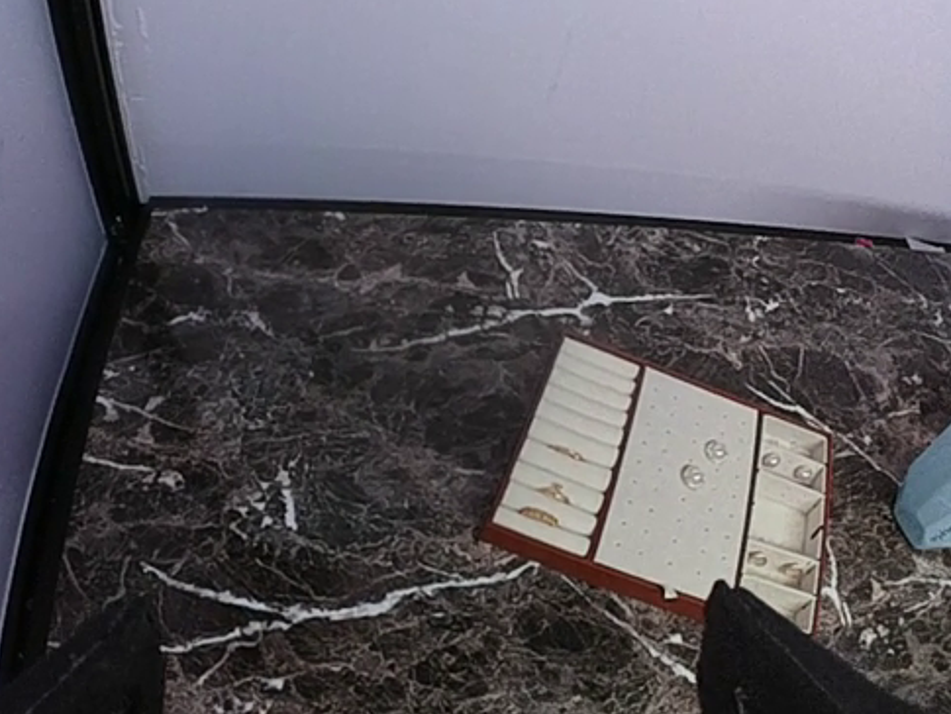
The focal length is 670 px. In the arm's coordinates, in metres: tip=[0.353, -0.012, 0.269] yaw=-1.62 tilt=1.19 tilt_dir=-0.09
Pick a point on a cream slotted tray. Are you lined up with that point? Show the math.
Cream slotted tray: pixel (653, 487)
Going straight down, the gripper lands: below the image
Offset right in the image ≈ 0.161 m
Offset up in the image ≈ 0.147 m
Image right, in the arm's axes = (cos(yaw), sin(yaw)) = (cos(-1.62), sin(-1.62)) = (-0.049, -0.999)
Image up, in the arm's axes = (-sin(yaw), cos(yaw)) = (0.999, -0.049)
Move = offset right × image right + offset up × image up = 0.161 × (-0.049, -0.999) + 0.147 × (0.999, -0.049) = (0.139, -0.168) m
Goal = tip + move = (0.353, -0.012) + (0.139, -0.168) = (0.492, -0.180) m
Length of the move = √(0.139² + (-0.168)²) = 0.218 m
Lined up (within 0.02 m)? 0.218 ≥ 0.02, so no
